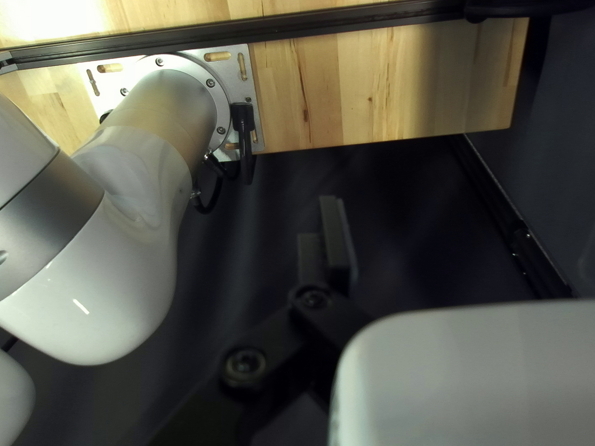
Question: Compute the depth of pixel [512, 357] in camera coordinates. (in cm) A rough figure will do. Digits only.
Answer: 7

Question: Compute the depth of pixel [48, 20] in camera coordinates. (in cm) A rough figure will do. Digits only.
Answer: 44

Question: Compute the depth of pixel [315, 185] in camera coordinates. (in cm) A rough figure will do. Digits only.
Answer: 84

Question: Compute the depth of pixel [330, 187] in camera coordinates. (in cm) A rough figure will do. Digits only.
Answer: 84

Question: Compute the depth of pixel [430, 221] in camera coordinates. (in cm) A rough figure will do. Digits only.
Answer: 73

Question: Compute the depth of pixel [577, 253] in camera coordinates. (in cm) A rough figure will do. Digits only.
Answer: 53

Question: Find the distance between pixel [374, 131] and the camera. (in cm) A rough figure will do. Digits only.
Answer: 52

